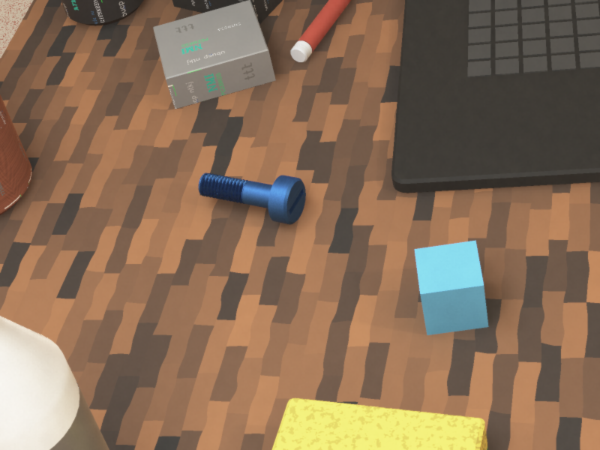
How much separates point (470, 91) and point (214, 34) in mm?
199

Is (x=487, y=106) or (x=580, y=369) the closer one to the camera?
(x=580, y=369)

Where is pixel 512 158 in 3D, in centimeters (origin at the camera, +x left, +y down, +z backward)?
(-13.5, -4.2, -80.2)

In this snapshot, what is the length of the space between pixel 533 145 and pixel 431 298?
0.16 meters

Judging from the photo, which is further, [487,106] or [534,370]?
[487,106]

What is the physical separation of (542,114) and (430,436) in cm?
27.5

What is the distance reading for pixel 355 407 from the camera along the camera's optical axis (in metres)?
0.66

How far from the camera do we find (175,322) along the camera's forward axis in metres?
0.77

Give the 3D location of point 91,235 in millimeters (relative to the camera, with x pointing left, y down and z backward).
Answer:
(139, 7, -839)

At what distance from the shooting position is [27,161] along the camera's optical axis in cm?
88.1

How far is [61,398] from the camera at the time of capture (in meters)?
0.56

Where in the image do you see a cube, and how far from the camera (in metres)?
(451,287), 0.701 metres

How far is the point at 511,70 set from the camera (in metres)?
0.86

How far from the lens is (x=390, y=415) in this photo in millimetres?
654

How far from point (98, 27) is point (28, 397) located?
0.53 meters

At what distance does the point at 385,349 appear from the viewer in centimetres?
72.4

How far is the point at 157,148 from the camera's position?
0.89 metres

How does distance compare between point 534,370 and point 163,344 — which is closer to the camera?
point 534,370
